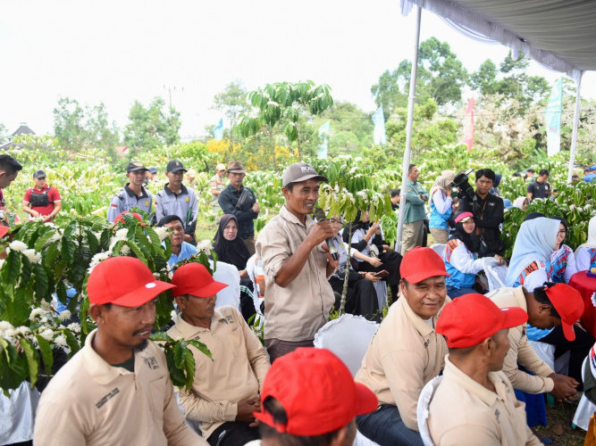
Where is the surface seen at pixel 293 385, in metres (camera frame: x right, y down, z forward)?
(-0.01, 0.38, 1.17)

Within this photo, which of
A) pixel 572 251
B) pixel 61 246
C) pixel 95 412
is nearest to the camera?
pixel 95 412

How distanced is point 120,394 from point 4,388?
394mm

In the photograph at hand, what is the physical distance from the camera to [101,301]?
5.74 ft

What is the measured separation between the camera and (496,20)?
237 inches

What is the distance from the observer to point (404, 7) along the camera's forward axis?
4814mm

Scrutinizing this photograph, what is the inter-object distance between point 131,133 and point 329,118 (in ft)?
55.0

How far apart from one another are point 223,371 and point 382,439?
0.85m

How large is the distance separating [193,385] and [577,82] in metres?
9.07

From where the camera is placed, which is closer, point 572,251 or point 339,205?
point 339,205

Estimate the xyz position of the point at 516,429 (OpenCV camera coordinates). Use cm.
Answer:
(84, 79, 190)

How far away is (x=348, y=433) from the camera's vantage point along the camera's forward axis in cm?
122

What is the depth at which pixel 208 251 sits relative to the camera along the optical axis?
9.28 feet

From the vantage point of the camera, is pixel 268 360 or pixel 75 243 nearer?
pixel 75 243

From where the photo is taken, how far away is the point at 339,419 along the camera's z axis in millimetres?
1162

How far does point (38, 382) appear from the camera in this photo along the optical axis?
2500mm

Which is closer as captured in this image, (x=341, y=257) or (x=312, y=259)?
(x=312, y=259)

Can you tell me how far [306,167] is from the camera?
2.89 metres

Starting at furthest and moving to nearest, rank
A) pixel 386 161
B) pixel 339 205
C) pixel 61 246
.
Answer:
pixel 386 161
pixel 339 205
pixel 61 246

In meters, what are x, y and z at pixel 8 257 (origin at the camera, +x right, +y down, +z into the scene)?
(-1.11, 0.13, 1.90)

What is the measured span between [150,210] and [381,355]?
4.34m

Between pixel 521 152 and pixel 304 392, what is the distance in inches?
1001

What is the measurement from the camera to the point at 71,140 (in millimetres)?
31696
